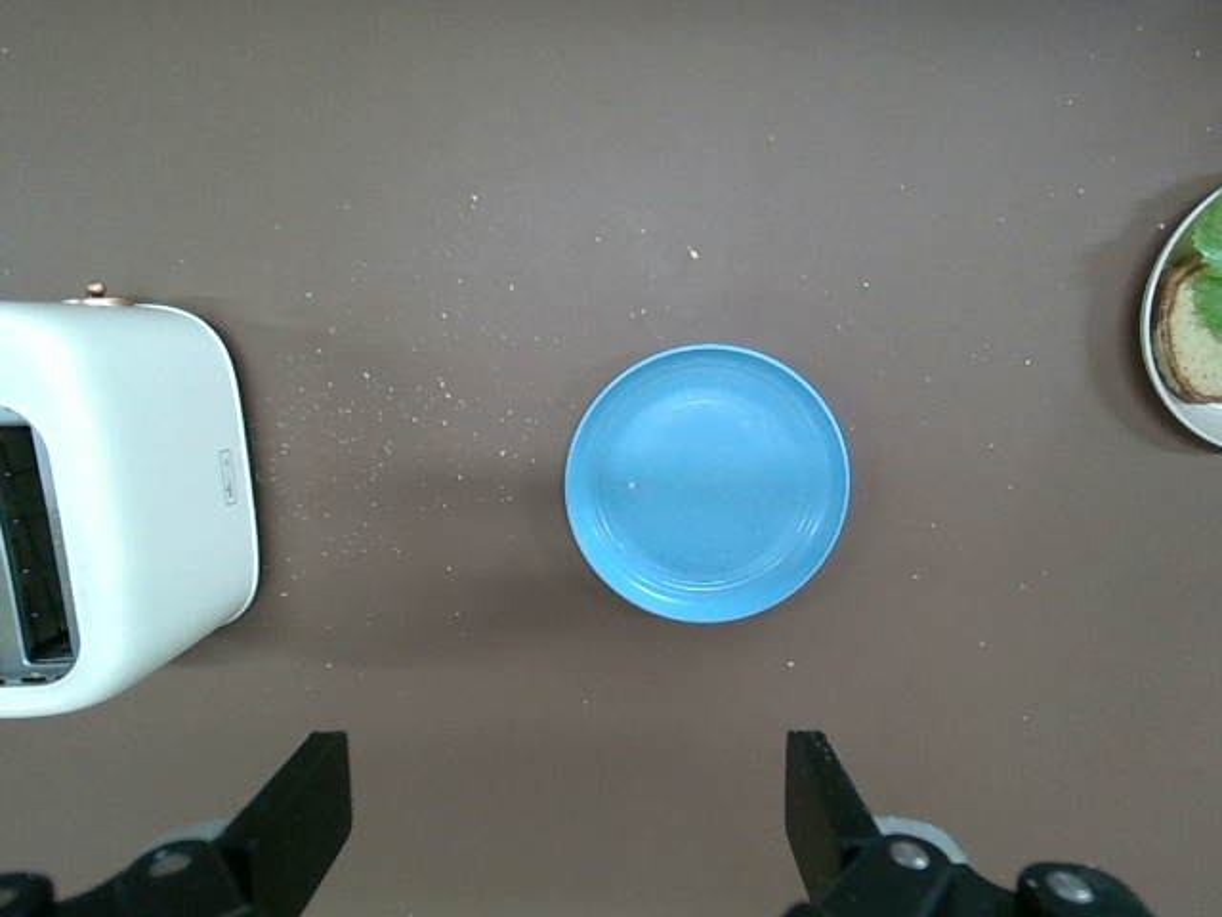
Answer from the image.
Q: how wide the blue plate is? A rough figure will do.
A: roughly 20 cm
Q: Which one is closer to the lens, the blue plate or the toaster, in this image?
A: the toaster
